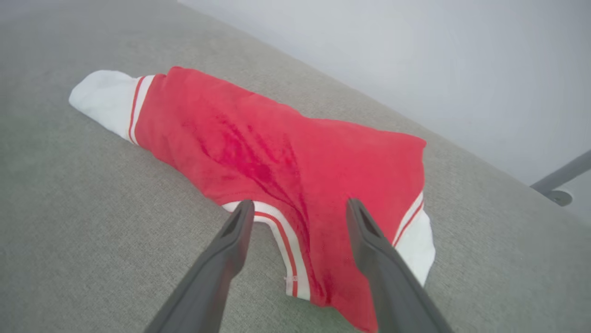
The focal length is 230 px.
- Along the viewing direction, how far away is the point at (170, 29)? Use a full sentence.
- The range from the camera to the point at (170, 29) is 40.1 centimeters.
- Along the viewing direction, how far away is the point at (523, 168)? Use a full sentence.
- The range from the camera to the point at (523, 168) is 43.8 centimeters.
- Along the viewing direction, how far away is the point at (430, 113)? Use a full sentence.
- The range from the camera to the point at (430, 113) is 47.0 centimeters.
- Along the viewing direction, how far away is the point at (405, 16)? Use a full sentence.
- The range from the camera to the point at (405, 16) is 38.7 centimeters.
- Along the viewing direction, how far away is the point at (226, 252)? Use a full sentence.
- The range from the camera to the point at (226, 252) is 7.9 centimeters.
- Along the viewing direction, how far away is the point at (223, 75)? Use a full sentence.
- The range from the camera to the point at (223, 75) is 33.7 centimeters.
